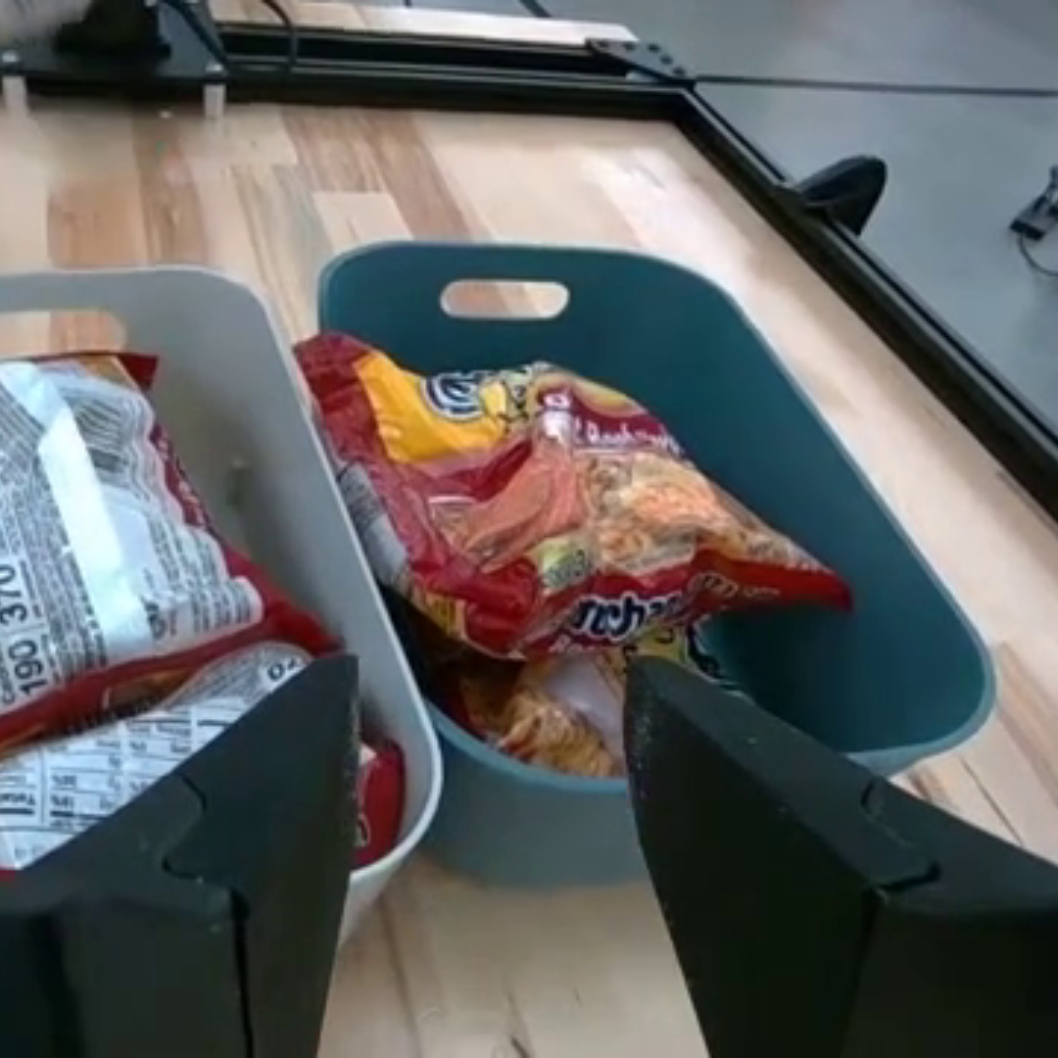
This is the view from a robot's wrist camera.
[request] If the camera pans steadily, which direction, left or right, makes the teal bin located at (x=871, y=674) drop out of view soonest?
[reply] left
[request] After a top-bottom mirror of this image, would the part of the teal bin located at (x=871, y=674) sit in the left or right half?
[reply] right
